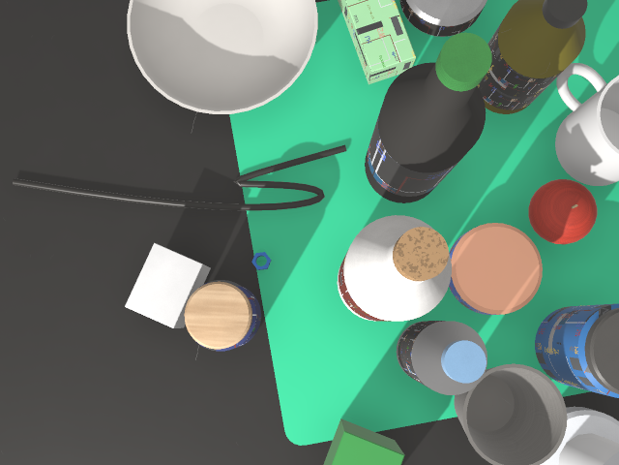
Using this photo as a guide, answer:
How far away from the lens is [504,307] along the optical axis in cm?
68.0

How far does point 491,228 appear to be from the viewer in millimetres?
689

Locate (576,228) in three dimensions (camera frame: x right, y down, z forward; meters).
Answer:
(0.242, -0.004, 0.672)

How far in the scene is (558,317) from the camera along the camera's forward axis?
0.67 m

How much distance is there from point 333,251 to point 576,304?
0.786ft

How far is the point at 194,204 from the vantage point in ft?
2.37

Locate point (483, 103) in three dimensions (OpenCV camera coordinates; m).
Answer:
(0.126, -0.094, 0.541)

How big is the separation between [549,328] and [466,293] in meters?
0.08

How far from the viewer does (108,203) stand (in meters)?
0.73

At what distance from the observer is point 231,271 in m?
0.72

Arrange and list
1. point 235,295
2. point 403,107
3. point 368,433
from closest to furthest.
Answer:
point 403,107 < point 235,295 < point 368,433

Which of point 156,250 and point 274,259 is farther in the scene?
point 274,259

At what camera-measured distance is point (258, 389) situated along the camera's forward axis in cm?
70.8

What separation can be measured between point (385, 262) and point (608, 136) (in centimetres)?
37.4

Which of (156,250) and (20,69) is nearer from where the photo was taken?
(156,250)

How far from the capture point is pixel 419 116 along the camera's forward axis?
1.666 ft

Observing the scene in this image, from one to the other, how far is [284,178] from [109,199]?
17.2 centimetres

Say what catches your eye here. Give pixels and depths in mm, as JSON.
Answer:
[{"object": "jar", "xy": [222, 315], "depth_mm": 621}, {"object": "can", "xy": [494, 269], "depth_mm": 684}]
